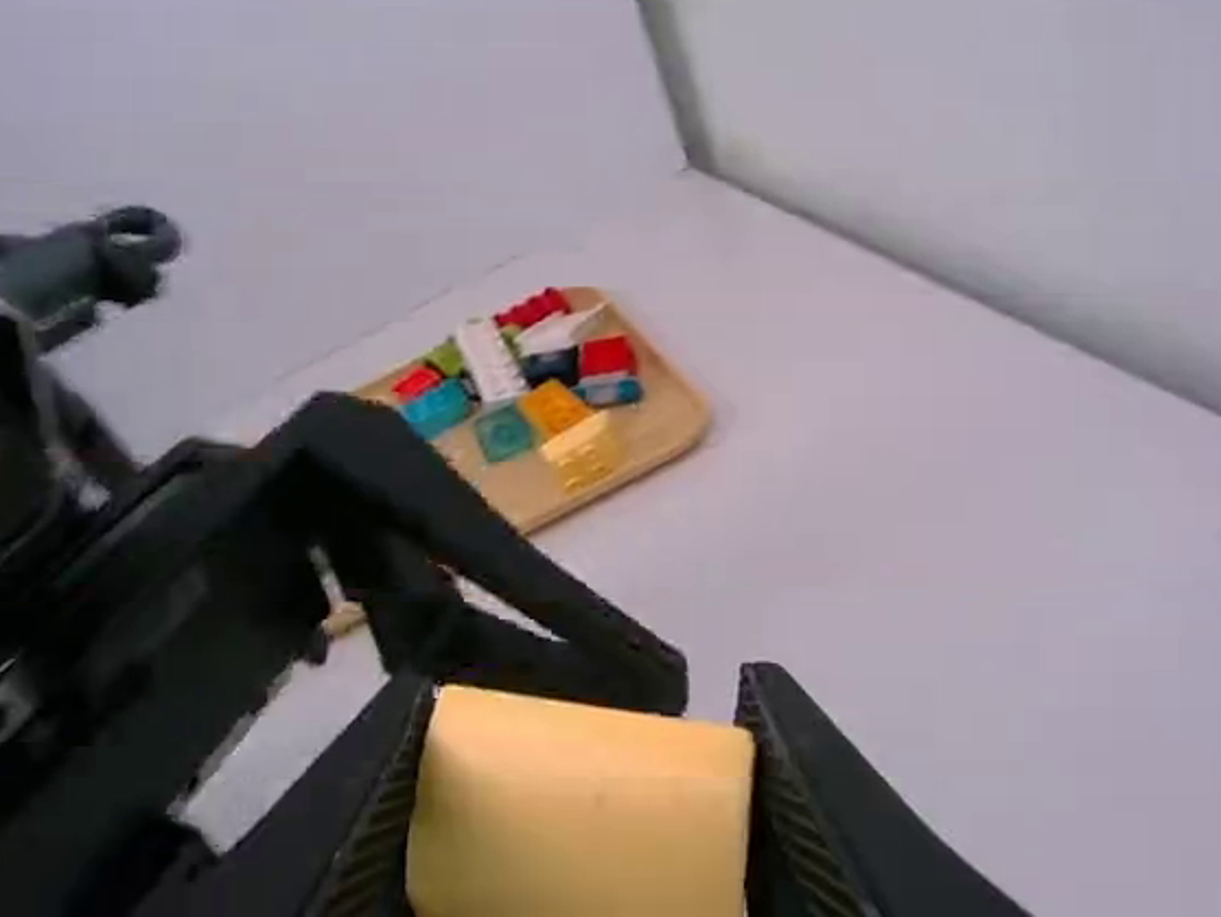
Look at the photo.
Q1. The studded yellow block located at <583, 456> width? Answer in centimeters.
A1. Roughly 4.2 centimetres.

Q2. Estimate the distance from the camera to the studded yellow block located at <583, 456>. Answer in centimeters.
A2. Roughly 52.0 centimetres.

